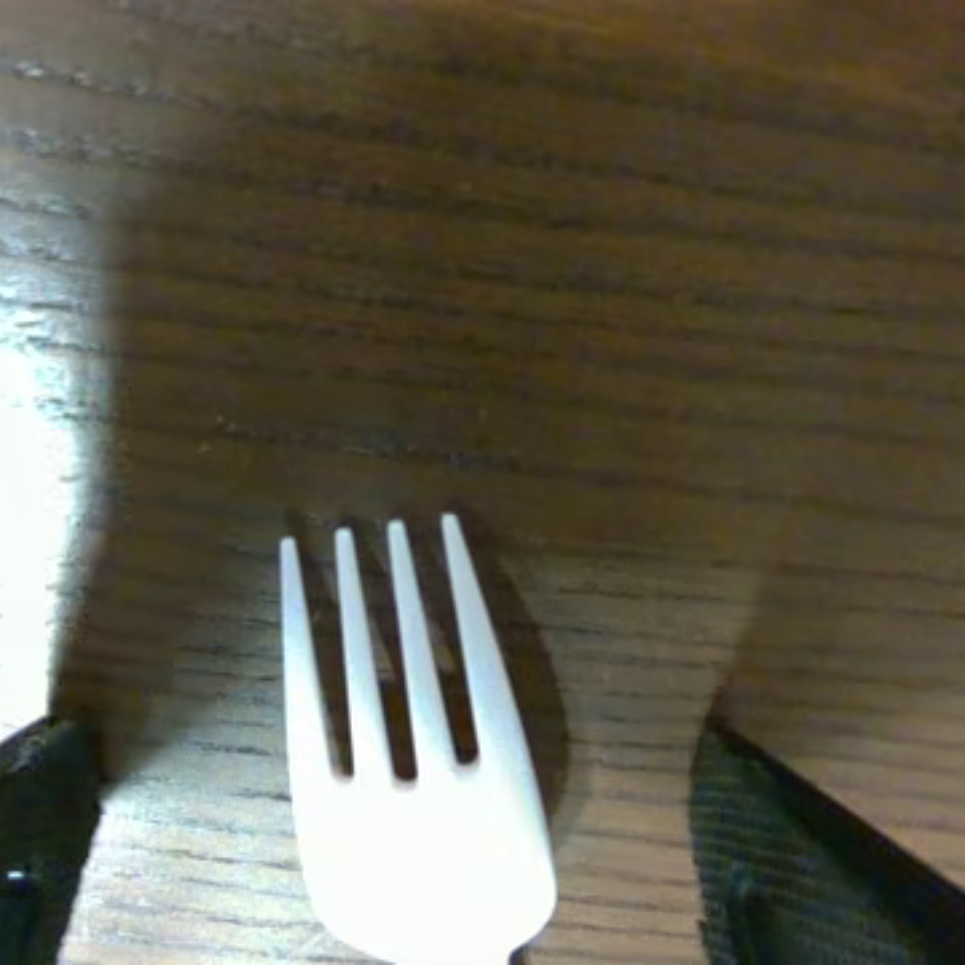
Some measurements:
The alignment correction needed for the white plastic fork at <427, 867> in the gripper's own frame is 0.5 centimeters to the right and 0.4 centimeters down.
